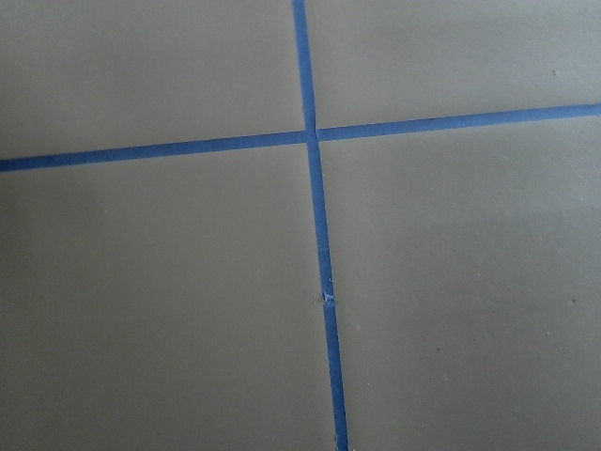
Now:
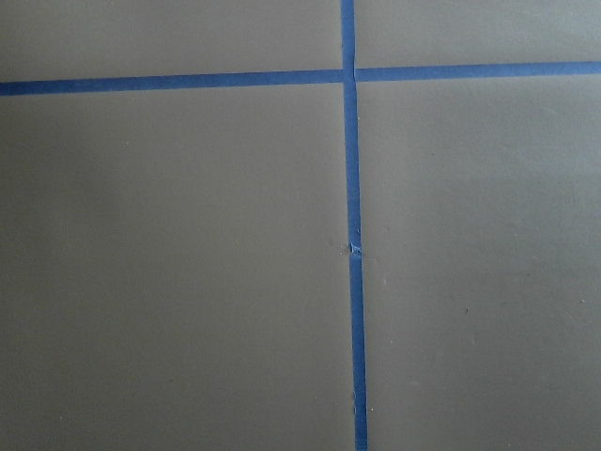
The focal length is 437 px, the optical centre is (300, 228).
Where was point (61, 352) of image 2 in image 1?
[52, 413]
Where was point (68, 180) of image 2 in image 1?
[52, 249]
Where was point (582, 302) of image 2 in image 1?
[548, 334]
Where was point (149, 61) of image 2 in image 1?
[124, 133]
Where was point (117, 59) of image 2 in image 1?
[94, 133]
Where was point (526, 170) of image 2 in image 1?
[484, 213]
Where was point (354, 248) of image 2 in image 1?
[327, 297]
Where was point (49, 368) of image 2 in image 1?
[41, 430]
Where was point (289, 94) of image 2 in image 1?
[257, 156]
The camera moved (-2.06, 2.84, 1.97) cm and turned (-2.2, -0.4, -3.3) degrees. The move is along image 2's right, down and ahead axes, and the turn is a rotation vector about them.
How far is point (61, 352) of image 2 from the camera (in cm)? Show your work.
Same point in image 1: (52, 413)
Lens distortion: small
Corrected for the turn = (52, 413) rotated by (2.2, 0.4, 3.3) degrees = (50, 379)
Disparity in y = 379 − 352 = 27 px
Pixels from centre = 379 − 228 = 151 px
Depth = (focal length × move down − pixels from centre × move ahead) ÷ disparity = (437 × 2.84 − 151 × 1.97) ÷ 27 = (1241.08 − 297.47) ÷ 27 = 943.61 ÷ 27 = 34.9 cm
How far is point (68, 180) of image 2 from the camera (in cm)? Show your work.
Same point in image 1: (52, 249)
Lens distortion: small
Corrected for the turn = (52, 249) rotated by (2.2, 0.4, 3.3) degrees = (56, 218)
Disparity in y = 218 − 180 = 38 px
Pixels from centre = 218 − 228 = -10 px
Depth = (focal length × move down − pixels from centre × move ahead) ÷ disparity = (437 × 2.84 − (-10) × 1.97) ÷ 38 = (1241.08 − (-19.7)) ÷ 38 = 1260.78 ÷ 38 = 33.2 cm
